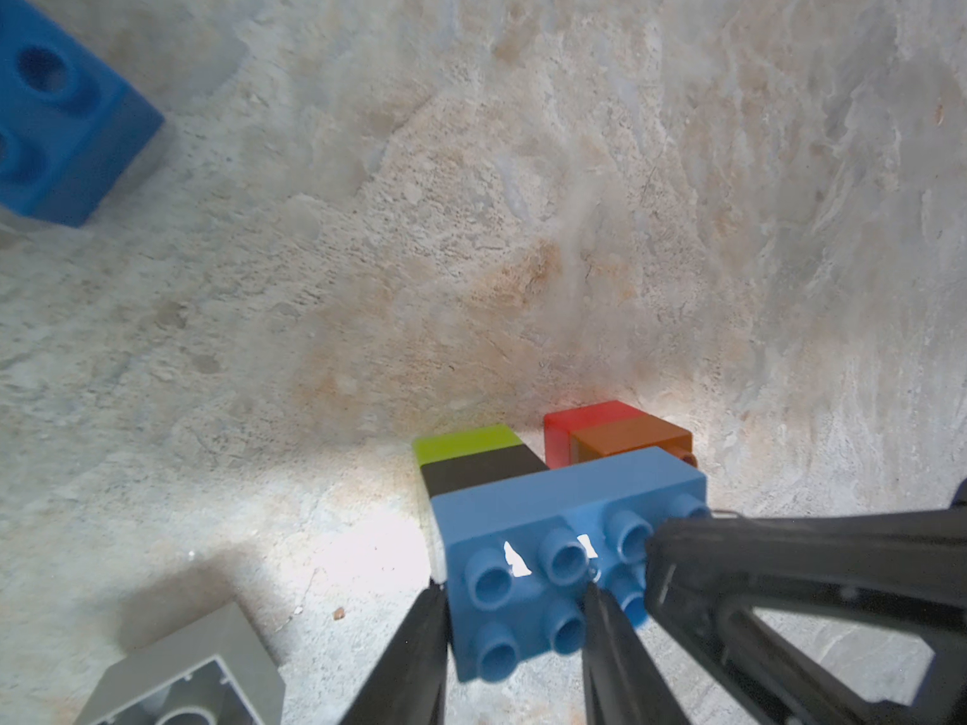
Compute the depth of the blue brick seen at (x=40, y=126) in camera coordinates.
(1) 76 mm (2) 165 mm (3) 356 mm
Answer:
(1) 76 mm
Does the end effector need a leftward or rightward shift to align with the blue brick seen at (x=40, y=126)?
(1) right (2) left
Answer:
(2) left
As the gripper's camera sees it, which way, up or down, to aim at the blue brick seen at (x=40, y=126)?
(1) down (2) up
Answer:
(2) up
